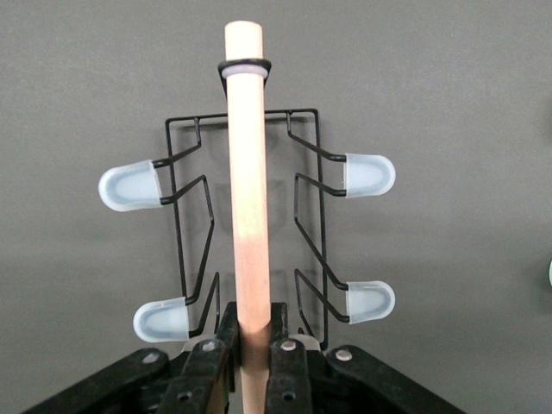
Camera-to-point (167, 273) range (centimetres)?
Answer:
Its depth is about 31.8 cm.
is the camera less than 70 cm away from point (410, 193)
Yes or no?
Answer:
Yes.
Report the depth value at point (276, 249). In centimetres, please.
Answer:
Maybe 32.6 cm.
